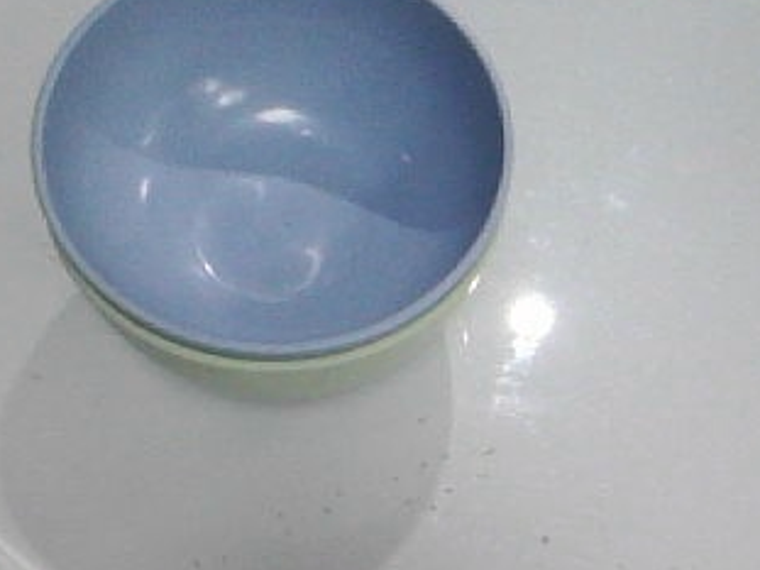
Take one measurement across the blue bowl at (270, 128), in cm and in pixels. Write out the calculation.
True size ≈ 13.3 cm
Opposite edges: (35, 152), (504, 152)
Size in the image = 504 - 35 = 469 px
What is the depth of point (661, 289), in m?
0.406
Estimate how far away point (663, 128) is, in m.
0.441
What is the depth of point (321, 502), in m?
0.365
